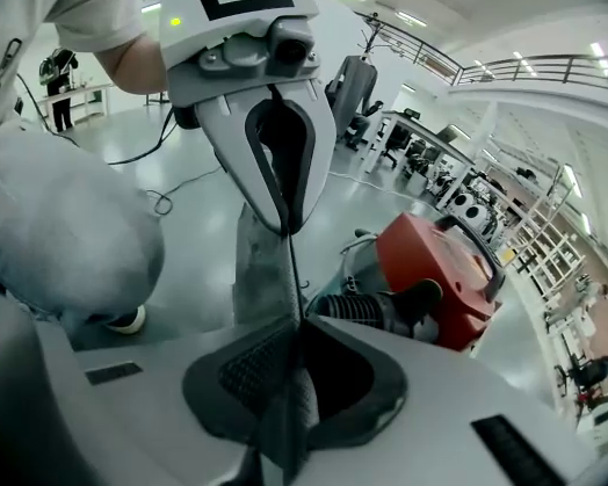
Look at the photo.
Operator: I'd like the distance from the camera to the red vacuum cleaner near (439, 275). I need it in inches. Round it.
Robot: ~6 inches
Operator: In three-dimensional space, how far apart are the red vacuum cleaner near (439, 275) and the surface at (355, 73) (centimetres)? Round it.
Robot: ~220 centimetres
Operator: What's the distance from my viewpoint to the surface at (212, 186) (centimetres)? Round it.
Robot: ~80 centimetres
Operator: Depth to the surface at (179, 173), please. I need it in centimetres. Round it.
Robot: ~79 centimetres
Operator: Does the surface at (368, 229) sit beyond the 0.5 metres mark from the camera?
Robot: Yep
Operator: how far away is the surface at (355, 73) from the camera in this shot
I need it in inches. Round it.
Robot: ~53 inches
